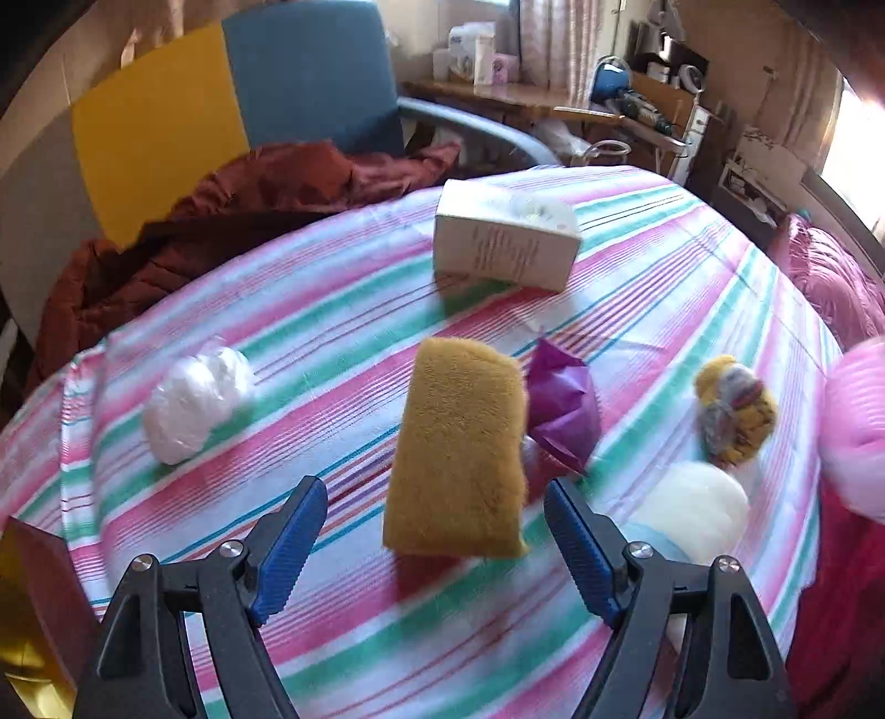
<question>As the frame is displayed, does the yellow sponge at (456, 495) sit down or up from the cardboard box at (524, 238)?</question>
<answer>Down.</answer>
<question>Given a maximum jaw aperture of 0.02 meters, is the yellow sponge narrow enough to be grasped between the jaws? (Y/N)</question>
<answer>N.</answer>
<question>Relative to where the cardboard box at (524, 238) is, is the yellow sponge closer to the lens or farther from it?</question>
<answer>Closer.</answer>
